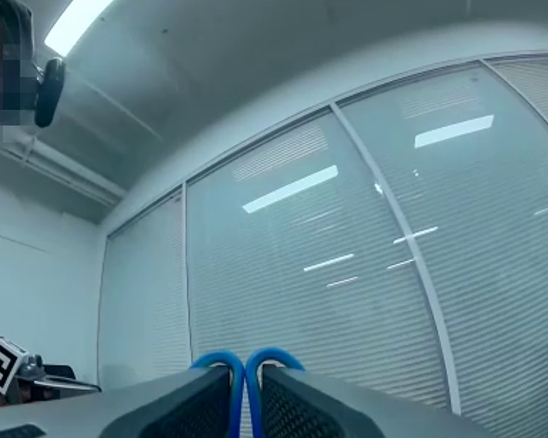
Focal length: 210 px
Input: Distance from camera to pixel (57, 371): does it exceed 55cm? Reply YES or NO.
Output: YES
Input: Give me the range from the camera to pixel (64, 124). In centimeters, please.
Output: The camera is 167.2cm from pixel (64, 124).
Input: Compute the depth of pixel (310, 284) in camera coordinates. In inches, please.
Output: Estimated at 34.1in.
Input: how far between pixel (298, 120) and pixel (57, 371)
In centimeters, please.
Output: The distance is about 252.9cm.
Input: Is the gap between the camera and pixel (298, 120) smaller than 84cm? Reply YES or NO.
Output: NO
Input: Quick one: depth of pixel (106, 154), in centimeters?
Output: 215.2cm.
